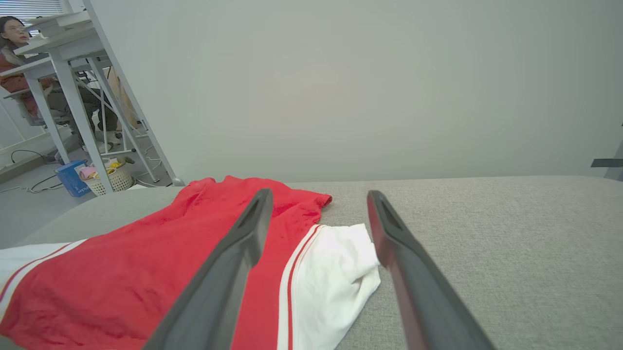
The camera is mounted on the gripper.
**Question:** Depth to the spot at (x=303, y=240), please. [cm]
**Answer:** 26.9 cm.

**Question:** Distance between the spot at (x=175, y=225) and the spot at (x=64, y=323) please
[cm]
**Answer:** 14.4 cm.

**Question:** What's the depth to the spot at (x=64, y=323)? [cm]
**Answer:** 22.8 cm.

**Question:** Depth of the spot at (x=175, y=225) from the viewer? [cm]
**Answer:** 32.9 cm.

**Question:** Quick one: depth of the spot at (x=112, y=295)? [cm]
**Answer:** 24.4 cm.

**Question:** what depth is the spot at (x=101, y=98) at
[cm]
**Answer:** 188.2 cm.

